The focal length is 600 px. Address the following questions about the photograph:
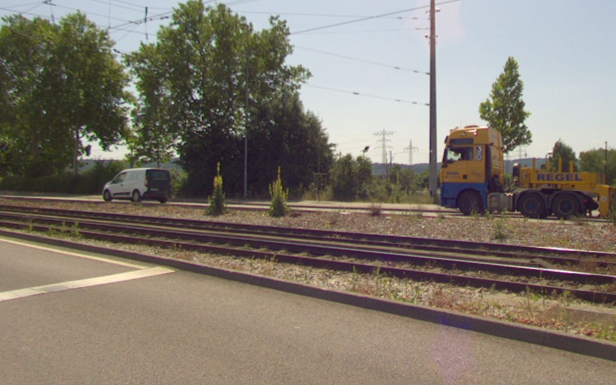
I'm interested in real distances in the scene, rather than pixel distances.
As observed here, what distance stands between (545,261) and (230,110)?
43073 millimetres

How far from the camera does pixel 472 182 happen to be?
81.4ft

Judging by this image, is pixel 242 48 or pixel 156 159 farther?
pixel 156 159

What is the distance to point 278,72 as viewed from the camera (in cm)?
4715

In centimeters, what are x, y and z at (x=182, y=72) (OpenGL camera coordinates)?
(-875, 823, -4303)

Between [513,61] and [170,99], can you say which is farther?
[170,99]

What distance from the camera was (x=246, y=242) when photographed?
39.6ft

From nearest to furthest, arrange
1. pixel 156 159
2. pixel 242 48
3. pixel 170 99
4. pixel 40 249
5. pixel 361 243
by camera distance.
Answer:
pixel 40 249 → pixel 361 243 → pixel 242 48 → pixel 170 99 → pixel 156 159

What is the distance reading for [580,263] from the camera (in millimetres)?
9978

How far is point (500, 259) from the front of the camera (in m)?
10.2

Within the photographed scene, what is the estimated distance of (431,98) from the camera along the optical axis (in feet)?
113

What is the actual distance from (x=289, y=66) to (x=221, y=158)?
9.30 meters

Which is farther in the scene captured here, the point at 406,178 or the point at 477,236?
the point at 406,178

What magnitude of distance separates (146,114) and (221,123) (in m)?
5.80

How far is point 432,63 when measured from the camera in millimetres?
34473

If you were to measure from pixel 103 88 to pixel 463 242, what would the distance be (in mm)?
54807

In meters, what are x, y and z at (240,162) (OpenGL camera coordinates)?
(-4.80, 2.13, -44.05)

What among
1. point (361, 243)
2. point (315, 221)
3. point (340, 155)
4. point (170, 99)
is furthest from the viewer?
point (170, 99)

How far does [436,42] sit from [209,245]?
24630 millimetres

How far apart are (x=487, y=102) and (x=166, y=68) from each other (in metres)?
22.4

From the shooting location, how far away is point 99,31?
195ft

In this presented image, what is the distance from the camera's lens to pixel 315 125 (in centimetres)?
3955

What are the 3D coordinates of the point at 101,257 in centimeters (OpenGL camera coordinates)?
(-327, -99, -1004)
